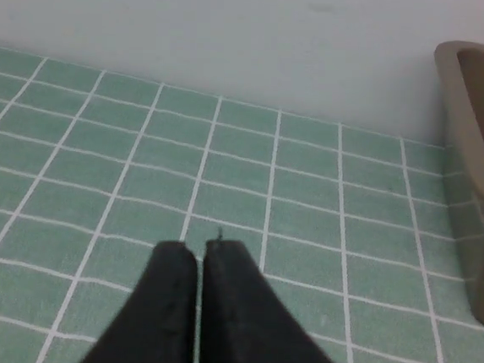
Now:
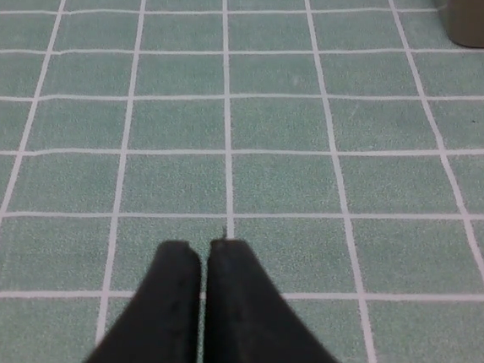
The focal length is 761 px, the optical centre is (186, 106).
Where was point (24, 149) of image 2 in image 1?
[57, 330]
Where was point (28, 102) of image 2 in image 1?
[68, 280]
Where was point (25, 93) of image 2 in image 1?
[68, 270]
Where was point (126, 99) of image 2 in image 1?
hidden
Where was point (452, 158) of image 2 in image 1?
out of view
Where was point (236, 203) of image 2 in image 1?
out of view
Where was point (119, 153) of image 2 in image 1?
hidden
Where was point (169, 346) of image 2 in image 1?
on the gripper
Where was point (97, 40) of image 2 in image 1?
[143, 233]
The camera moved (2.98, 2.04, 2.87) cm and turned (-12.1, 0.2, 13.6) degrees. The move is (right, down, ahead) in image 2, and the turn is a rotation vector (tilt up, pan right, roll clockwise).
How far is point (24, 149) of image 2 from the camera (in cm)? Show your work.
Same point in image 1: (57, 330)
Lens distortion: small
Without the rotation = (57, 330) rotated by (12.1, -0.2, -13.6) degrees = (95, 188)
Disparity in x = 95 - 24 = 71 px
Pixels from centre = 95 - 186 = -91 px
Depth = (focal length · move right - pixels from centre · move ahead) / disparity = (761 · 2.98 - (-91) · 2.87) / 71 = (2267.78 - (-261.17)) / 71 = 2528.95 / 71 = 35.6 cm
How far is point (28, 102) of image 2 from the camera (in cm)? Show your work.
Same point in image 1: (68, 280)
Lens distortion: small
Without the rotation = (68, 280) rotated by (12.1, -0.2, -13.6) degrees = (93, 140)
Disparity in x = 93 - 28 = 65 px
Pixels from centre = 93 - 186 = -93 px
Depth = (focal length · move right - pixels from centre · move ahead) / disparity = (761 · 2.98 - (-93) · 2.87) / 65 = (2267.78 - (-266.91)) / 65 = 2534.69 / 65 = 39.0 cm
